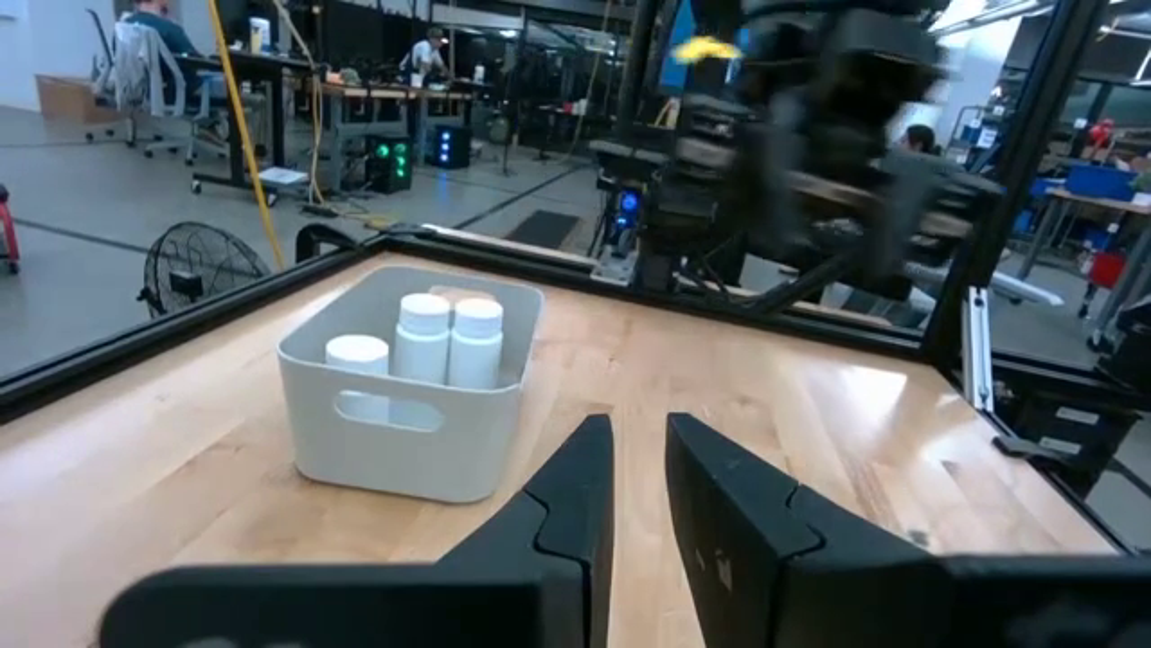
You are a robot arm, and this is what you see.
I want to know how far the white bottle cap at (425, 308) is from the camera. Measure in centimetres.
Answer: In camera coordinates, the white bottle cap at (425, 308) has a depth of 42.9 cm.
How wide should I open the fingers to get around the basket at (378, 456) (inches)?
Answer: Edge to edge, the basket at (378, 456) spans 5.1 in.
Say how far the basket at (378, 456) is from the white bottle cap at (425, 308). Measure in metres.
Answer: The distance separating the basket at (378, 456) and the white bottle cap at (425, 308) is roughly 0.131 m.
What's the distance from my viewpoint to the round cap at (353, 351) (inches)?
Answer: From the lens, the round cap at (353, 351) is about 13.5 in away.
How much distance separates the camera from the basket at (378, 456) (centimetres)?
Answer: The z-distance from the camera to the basket at (378, 456) is 33.1 cm.
